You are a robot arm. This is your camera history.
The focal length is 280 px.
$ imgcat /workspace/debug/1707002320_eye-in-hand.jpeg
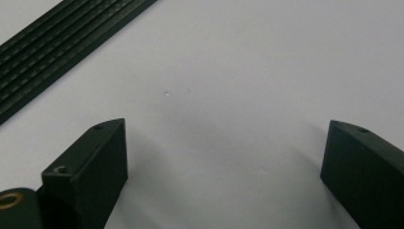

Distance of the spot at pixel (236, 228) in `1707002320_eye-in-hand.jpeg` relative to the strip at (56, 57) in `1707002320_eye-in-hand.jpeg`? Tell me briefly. 4.3 inches or so.
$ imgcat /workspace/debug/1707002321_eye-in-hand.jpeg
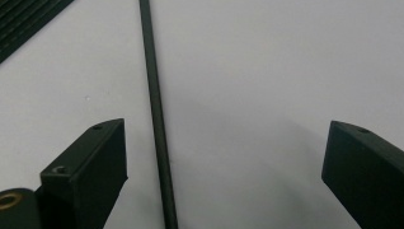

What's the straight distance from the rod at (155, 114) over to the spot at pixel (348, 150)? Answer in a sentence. That's roughly 3.2 inches.
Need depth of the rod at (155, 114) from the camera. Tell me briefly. About 5.1 inches.
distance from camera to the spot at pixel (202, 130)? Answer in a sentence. Its depth is about 5.0 inches.
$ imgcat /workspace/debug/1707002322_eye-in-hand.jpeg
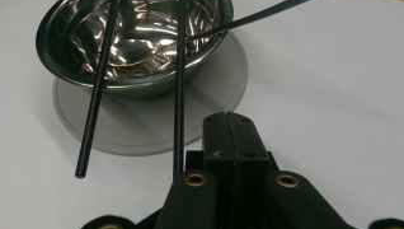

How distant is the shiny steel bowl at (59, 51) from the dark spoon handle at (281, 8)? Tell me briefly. Roughly 5.8 inches.
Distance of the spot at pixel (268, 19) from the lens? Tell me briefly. Depth: 10.4 inches.
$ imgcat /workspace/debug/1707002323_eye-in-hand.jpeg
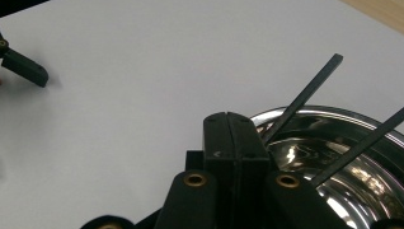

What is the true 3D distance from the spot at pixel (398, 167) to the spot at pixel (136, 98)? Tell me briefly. About 8.1 inches apart.
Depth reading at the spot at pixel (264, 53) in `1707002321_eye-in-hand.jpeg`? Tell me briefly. Roughly 5.8 inches.
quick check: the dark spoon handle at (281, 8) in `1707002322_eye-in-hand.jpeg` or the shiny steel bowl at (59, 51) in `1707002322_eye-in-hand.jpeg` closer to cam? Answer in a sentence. It's the dark spoon handle.
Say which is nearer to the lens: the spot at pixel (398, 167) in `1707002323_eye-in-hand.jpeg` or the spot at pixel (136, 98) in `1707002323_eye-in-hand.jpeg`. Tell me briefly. The spot at pixel (398, 167) in `1707002323_eye-in-hand.jpeg`, it seems.
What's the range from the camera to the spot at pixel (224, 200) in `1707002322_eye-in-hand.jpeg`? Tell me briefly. 3.1 inches, roughly.
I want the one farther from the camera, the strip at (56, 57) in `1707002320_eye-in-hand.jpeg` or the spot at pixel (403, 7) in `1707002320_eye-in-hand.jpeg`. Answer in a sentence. That's the spot at pixel (403, 7) in `1707002320_eye-in-hand.jpeg`.
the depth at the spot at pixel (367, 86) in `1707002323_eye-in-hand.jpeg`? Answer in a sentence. I'd estimate 9.7 inches.
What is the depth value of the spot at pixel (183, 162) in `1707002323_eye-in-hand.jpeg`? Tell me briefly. Roughly 8.5 inches.
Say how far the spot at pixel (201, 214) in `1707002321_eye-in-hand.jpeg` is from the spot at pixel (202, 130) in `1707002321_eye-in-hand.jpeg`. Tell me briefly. Straight line: 1.4 inches.
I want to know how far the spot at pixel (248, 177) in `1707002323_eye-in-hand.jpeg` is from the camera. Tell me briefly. 3.0 inches.
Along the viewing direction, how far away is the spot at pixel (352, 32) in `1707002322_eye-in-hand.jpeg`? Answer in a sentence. The depth is 9.8 inches.
